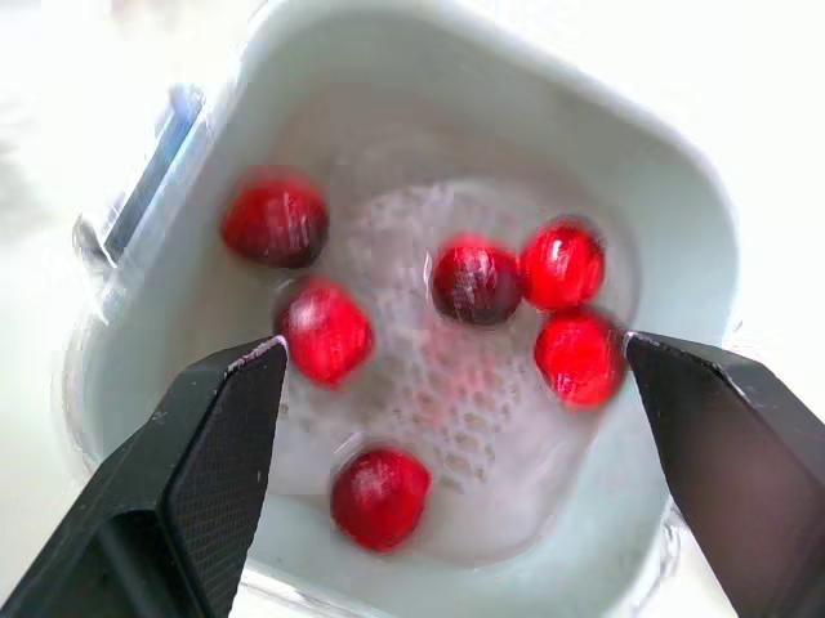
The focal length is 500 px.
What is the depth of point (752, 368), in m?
0.07
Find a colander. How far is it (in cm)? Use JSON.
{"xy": [426, 385], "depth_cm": 17.4}
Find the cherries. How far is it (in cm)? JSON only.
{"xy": [322, 332], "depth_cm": 15.0}
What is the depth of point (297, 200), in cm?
14.4
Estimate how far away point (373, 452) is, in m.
0.16
